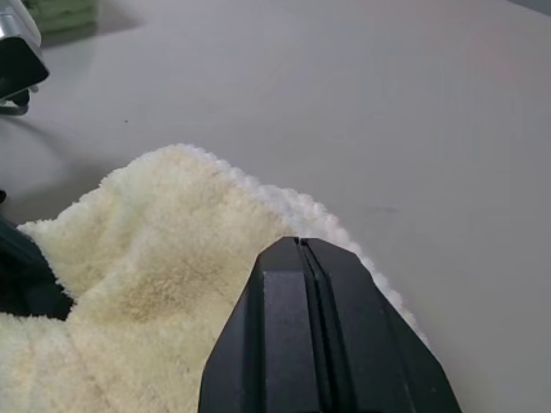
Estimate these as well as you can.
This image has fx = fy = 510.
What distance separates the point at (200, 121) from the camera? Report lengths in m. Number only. 0.305
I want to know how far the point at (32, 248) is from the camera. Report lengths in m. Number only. 0.176
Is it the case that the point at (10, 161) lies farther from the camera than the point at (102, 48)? no
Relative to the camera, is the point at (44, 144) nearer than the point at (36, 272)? no
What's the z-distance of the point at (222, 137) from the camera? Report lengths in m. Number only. 0.295
